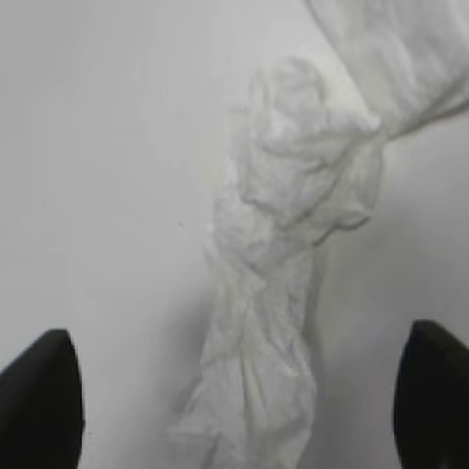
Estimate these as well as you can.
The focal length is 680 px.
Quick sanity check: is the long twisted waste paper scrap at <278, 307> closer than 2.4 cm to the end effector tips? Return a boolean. False
